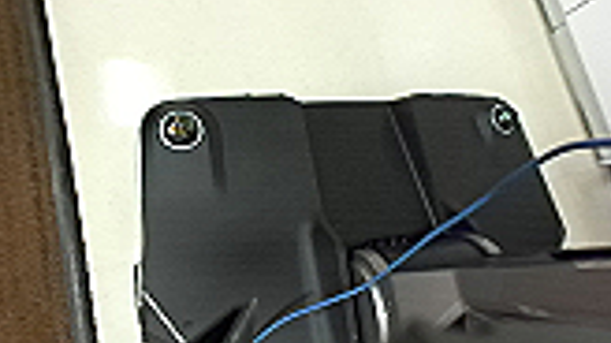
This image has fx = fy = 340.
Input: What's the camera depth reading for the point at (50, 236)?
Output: 60.1cm
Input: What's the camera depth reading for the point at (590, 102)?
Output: 105.7cm
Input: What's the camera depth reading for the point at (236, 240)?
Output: 40.9cm
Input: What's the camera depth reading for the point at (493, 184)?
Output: 55.8cm
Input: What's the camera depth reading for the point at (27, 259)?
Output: 58.4cm
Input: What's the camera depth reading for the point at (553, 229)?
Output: 56.0cm
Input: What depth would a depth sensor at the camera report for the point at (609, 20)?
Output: 98.5cm
